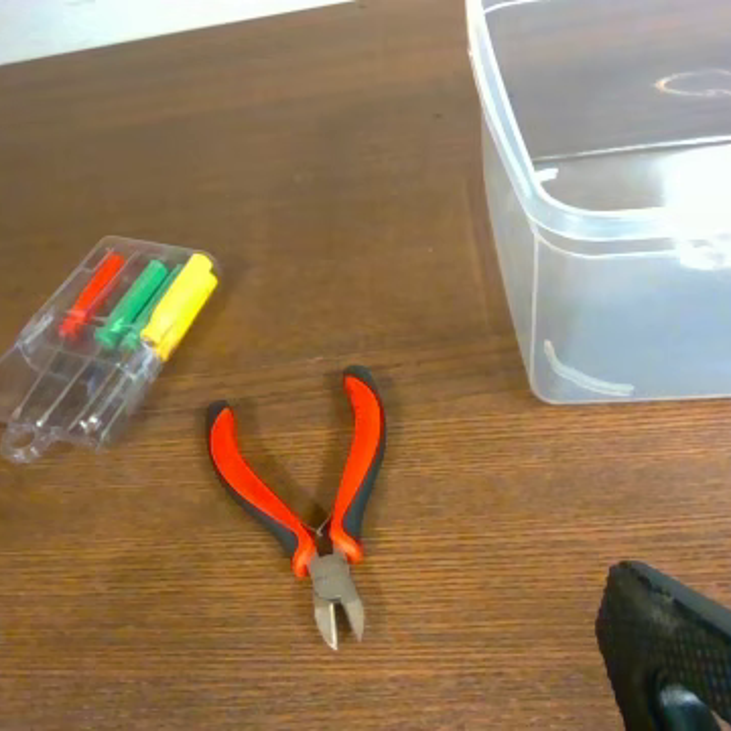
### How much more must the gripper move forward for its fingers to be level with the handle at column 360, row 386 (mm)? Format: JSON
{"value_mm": 162}

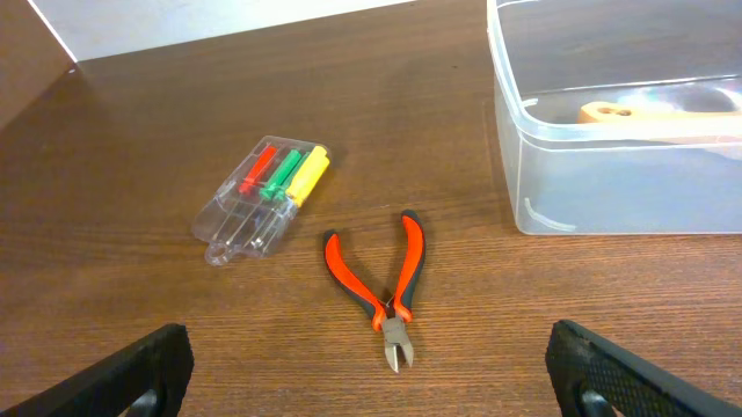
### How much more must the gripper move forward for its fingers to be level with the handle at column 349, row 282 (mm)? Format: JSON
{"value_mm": 125}

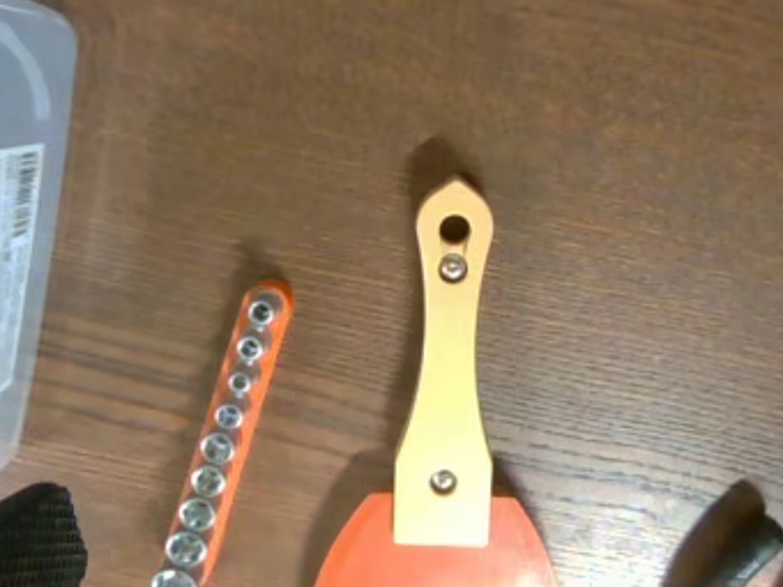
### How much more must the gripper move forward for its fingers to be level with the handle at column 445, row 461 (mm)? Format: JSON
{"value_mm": 138}

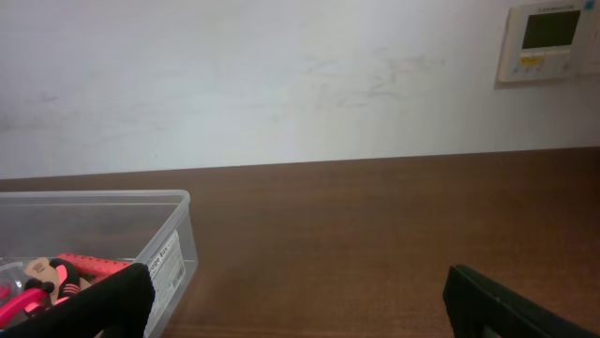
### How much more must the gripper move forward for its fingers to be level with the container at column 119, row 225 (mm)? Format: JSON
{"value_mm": 236}

